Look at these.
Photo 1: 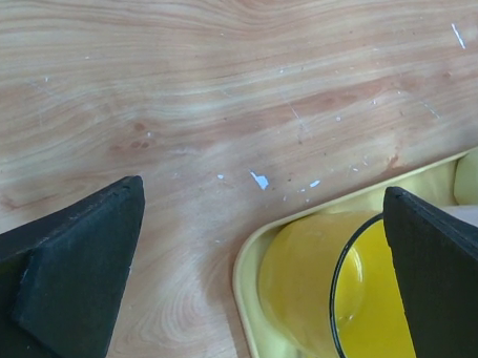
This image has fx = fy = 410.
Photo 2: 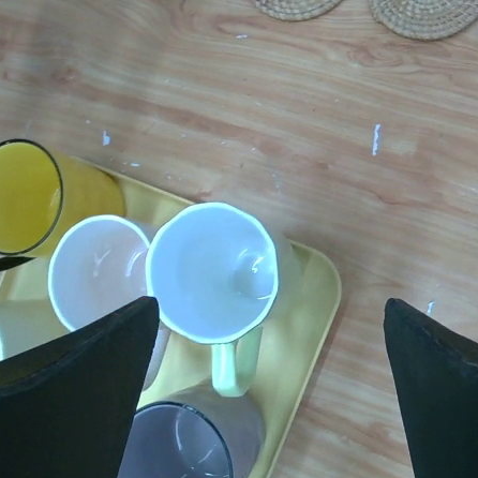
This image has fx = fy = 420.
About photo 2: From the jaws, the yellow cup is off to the left as seen in the photo.
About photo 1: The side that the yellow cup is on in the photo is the right.
